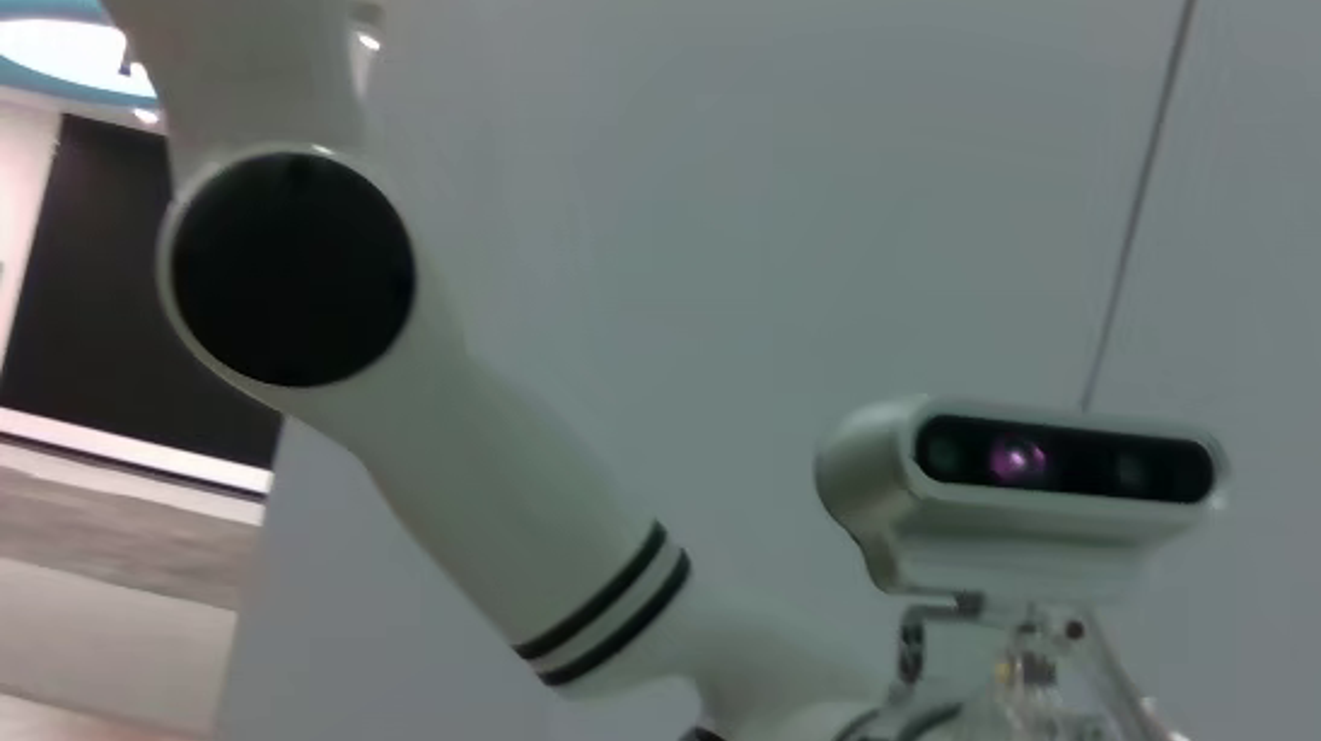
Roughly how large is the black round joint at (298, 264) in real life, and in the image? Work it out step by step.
Physical size ≈ 5.6 cm
Opposite edges: (210, 353), (376, 187)
Size in pixels = √((376 − 210)² + (353 − 187)²) = 235 px
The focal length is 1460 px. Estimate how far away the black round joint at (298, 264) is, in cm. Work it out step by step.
Distance from the camera = focal length × physical size / size in pixels = 1460 × 5.6 / 235 = 34.8 cm
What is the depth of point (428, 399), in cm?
37.6
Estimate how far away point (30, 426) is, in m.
5.229
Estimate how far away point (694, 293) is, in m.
0.706
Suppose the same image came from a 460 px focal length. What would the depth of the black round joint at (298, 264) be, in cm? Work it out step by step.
Distance from the camera = focal length × physical size / size in pixels = 460 × 5.6 / 235 = 11.0 cm
